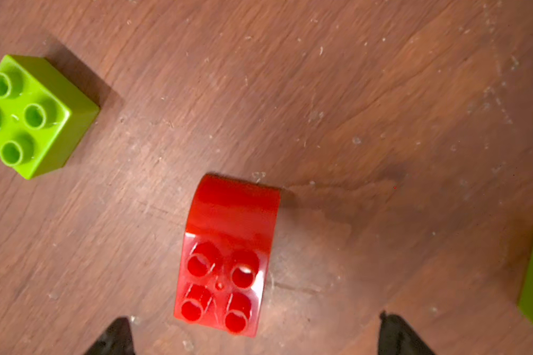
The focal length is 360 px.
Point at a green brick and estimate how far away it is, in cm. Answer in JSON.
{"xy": [32, 115], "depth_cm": 12.6}
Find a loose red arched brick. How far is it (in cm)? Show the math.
Pixel: (228, 259)
Endpoints: (182, 247), (268, 262)
Size in the image = √((268 - 182)² + (262 - 247)²) = 87 px
Real size ≈ 3.1 cm
Distance from the camera = focal length · real size / size in the image = 360 · 3.1 / 87 = 12.8 cm
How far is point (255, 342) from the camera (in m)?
0.150
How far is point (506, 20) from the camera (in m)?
0.125
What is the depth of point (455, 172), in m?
0.133
